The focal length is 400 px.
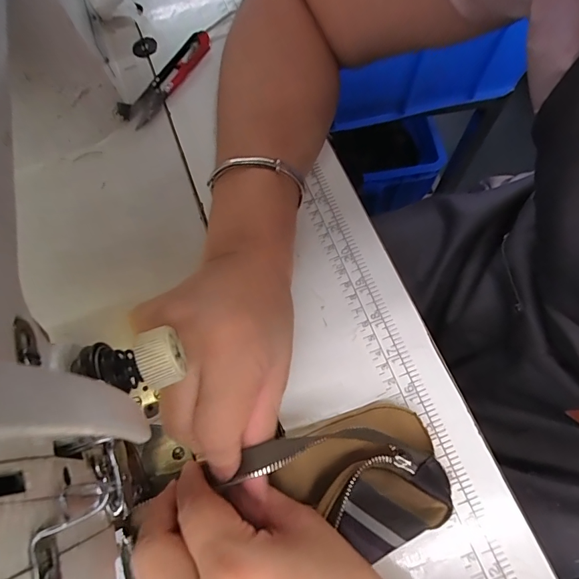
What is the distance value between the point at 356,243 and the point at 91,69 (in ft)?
0.755

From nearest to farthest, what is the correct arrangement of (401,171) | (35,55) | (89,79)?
1. (35,55)
2. (89,79)
3. (401,171)

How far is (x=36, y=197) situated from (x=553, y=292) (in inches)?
15.12

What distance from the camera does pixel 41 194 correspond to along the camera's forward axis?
0.293 m

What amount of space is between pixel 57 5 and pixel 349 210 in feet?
0.752

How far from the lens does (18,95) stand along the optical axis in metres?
0.272

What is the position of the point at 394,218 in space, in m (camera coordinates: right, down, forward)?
(0.129, -0.088, 0.487)

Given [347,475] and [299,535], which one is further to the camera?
[347,475]

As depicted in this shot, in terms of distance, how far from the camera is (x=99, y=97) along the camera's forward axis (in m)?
0.303

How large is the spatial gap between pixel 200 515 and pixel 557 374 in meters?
0.305

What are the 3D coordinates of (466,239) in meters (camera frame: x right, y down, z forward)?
(0.191, -0.055, 0.428)

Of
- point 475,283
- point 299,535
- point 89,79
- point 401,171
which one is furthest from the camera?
point 401,171

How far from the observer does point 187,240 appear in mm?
296

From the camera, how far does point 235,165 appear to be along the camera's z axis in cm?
24.3

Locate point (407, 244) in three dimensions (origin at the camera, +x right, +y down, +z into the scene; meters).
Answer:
(0.139, -0.053, 0.468)

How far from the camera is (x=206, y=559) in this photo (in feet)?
0.511

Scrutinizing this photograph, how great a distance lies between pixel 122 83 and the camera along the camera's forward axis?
32.9 cm

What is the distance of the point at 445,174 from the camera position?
0.873 meters

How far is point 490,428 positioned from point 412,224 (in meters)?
0.237

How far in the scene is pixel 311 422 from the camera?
9.67 inches

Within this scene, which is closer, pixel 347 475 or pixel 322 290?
pixel 347 475

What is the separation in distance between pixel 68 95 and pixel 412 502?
34.9cm

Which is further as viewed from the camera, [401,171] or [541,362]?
[401,171]
